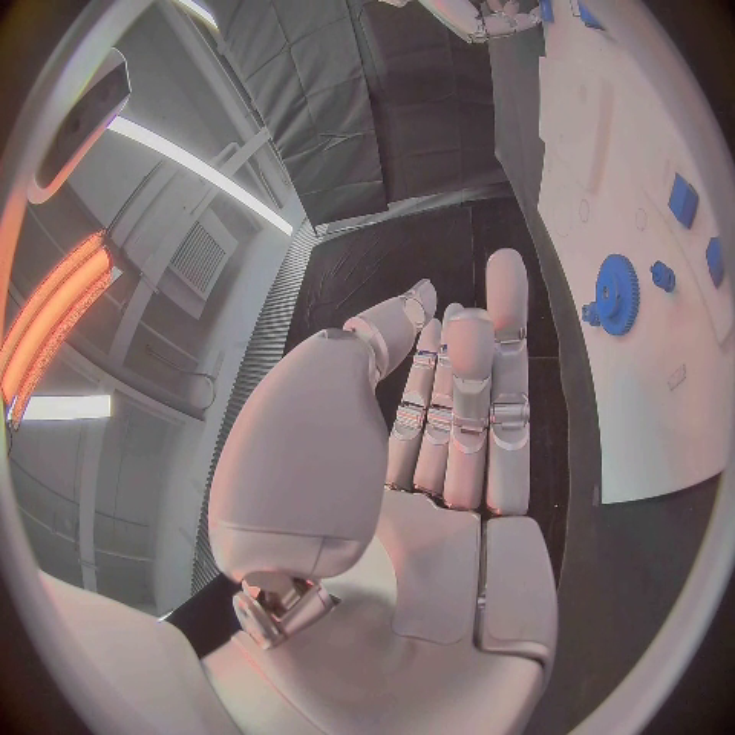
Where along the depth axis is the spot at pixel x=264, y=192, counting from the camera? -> 2127 millimetres
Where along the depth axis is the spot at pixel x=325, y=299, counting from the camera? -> 1150 millimetres
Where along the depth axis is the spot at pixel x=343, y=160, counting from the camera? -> 950 millimetres
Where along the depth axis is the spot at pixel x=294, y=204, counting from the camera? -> 2080 millimetres
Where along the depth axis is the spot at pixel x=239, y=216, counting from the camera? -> 1771 millimetres
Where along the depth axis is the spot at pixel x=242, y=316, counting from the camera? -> 1489 millimetres
